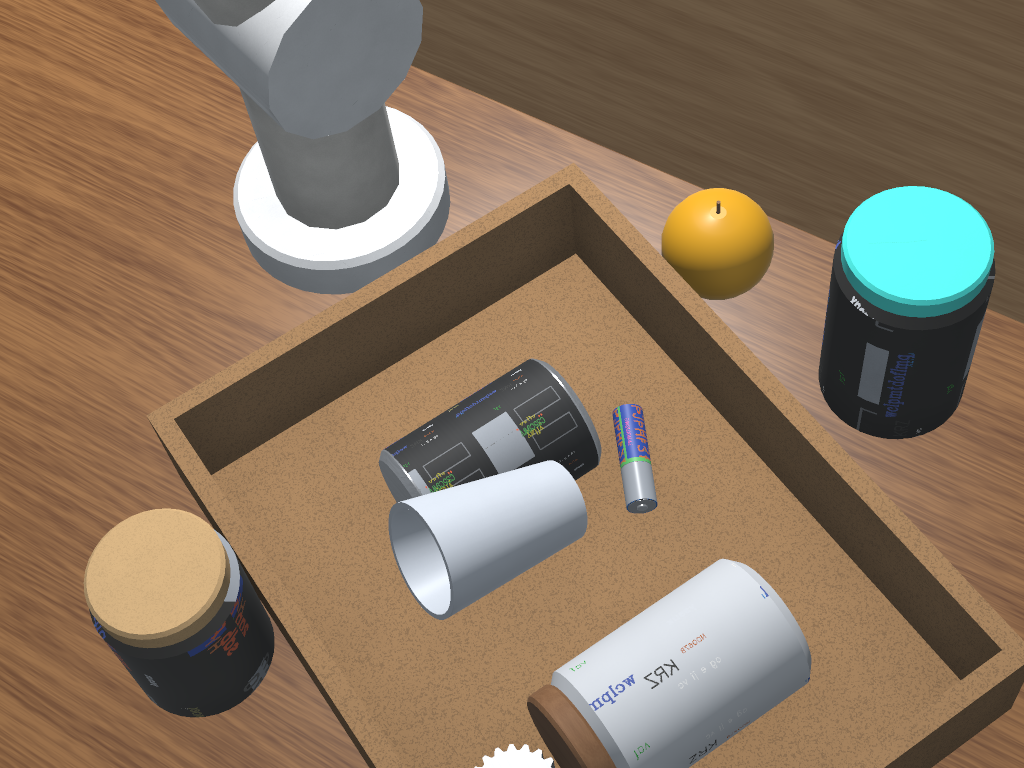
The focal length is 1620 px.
**What's the range from the camera to the battery @ (634, 459) in mm? Just the number.**
944

**Depth to the jar @ (179, 612), please. Measure in mm. Just the number.**
819

**How far from the camera would you say the cup @ (483, 534) is in mm? Just the number.**
833

**the can @ (495, 435) or the surface at (643, 64) nearer to camera**
can @ (495, 435)

**Depth-wise, which is further back, the surface at (756, 254) or the surface at (198, 523)?**
surface at (756, 254)

**Report the depth value at the surface at (349, 601). Measure in mm. Just the number.**
933

